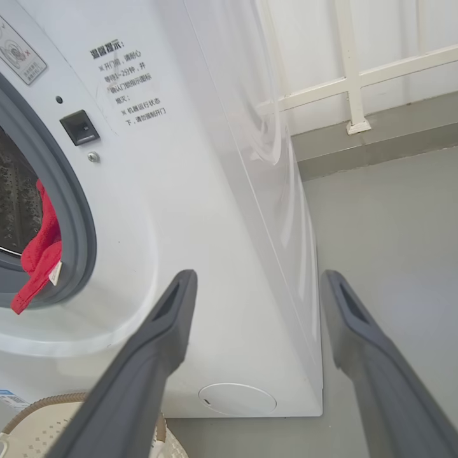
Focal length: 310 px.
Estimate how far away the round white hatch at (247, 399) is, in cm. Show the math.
Real size ≈ 9.8 cm
Edge pixels: (199, 399), (275, 399)
Apparent size = 275 − 199 = 76 px
Distance = focal length × real size ÷ apparent size = 310 × 9.8 ÷ 76 = 40.0 cm
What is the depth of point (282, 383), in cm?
34.4
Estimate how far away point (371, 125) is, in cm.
85.2
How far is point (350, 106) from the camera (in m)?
0.828
